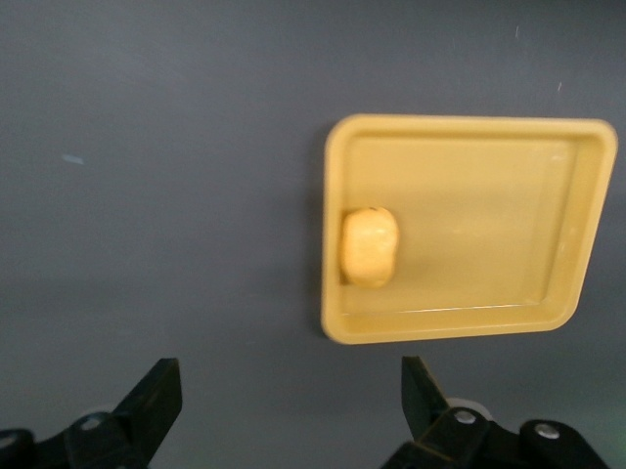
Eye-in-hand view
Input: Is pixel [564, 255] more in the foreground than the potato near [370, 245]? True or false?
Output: false
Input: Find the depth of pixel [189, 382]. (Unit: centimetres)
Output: 47.3 centimetres
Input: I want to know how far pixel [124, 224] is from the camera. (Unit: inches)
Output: 15.9 inches
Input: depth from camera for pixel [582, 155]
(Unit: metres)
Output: 0.437 metres
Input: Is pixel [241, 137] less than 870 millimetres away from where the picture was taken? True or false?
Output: true
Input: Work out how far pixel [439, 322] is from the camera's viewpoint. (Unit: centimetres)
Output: 46.8 centimetres
